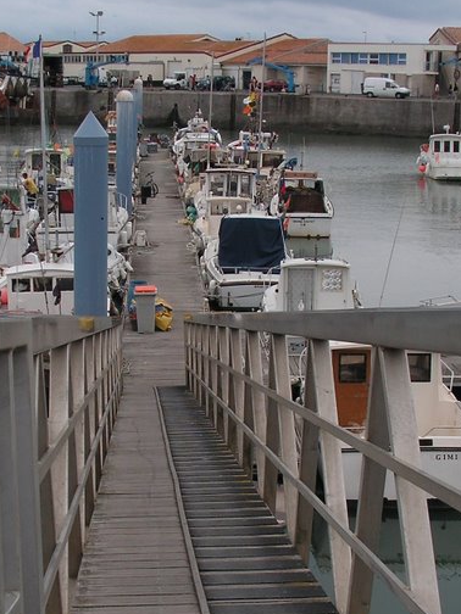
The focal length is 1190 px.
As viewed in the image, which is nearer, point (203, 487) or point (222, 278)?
point (203, 487)

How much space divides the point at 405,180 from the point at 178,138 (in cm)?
1343

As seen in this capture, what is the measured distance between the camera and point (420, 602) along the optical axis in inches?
121

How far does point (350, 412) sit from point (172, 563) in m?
10.8

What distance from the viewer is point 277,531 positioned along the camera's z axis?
603 centimetres

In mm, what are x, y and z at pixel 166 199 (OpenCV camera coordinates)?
(-2857, -4796, 53039)

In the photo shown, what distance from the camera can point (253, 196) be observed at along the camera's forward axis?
4253cm

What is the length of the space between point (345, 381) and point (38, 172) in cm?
2674

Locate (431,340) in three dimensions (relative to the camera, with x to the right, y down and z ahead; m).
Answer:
(0.47, 0.08, 2.78)

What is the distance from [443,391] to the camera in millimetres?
15956

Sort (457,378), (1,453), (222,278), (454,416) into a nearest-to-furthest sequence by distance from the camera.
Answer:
(1,453) → (454,416) → (457,378) → (222,278)

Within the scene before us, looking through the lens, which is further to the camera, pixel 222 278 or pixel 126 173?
pixel 126 173

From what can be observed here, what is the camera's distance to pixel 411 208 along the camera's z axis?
5546 cm

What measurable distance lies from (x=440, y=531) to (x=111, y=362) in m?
5.00

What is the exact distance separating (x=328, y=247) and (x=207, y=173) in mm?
9254

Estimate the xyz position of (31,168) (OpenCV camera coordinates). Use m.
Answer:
(-6.96, -4.82, 41.46)

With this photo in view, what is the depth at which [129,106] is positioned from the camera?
151ft

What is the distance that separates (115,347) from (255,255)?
558 inches

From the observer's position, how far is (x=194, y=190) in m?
47.2

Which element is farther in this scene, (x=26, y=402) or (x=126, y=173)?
(x=126, y=173)

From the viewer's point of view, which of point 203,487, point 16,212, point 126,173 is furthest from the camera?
point 126,173

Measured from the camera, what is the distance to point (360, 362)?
15.4 metres

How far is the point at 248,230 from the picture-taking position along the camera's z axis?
28.0m
